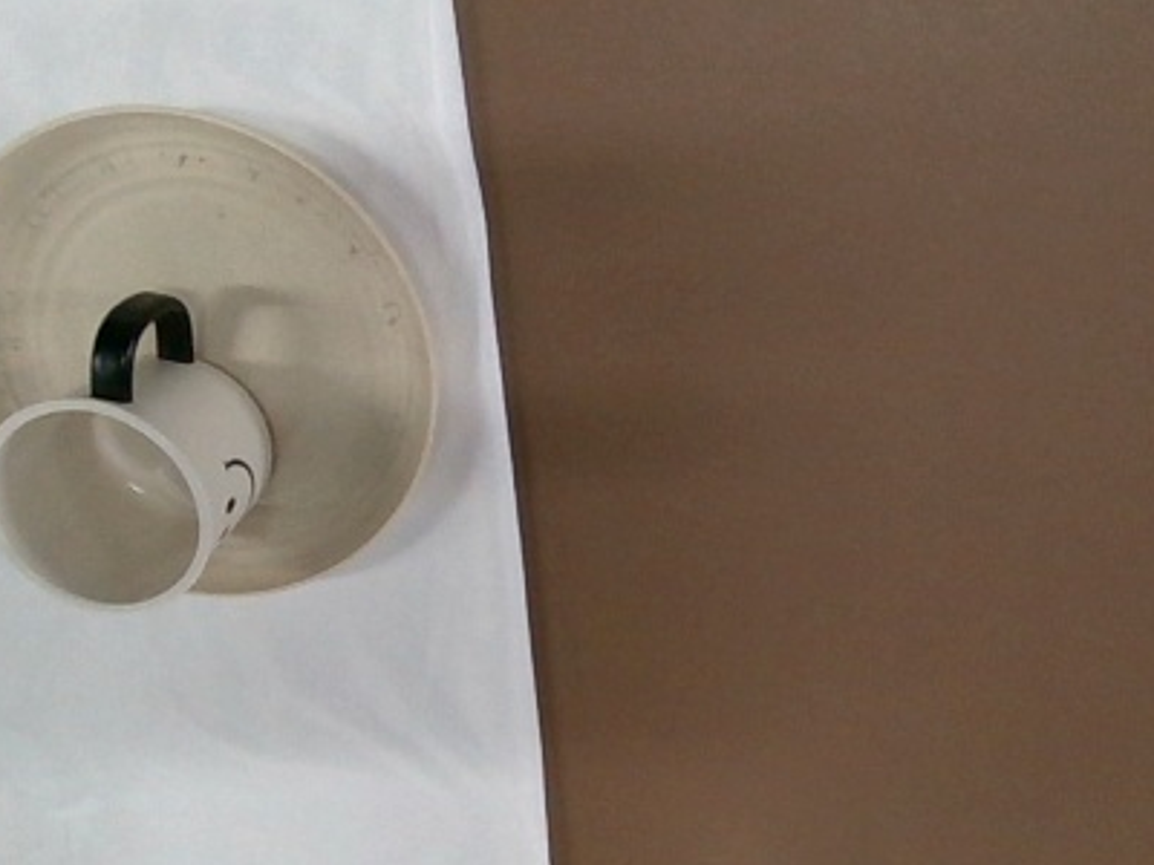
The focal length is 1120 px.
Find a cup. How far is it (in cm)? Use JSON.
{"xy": [116, 488], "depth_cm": 54.1}
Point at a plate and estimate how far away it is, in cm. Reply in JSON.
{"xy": [105, 206], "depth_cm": 49.5}
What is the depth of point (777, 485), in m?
0.541
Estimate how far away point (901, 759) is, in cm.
59.7
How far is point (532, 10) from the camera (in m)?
0.466
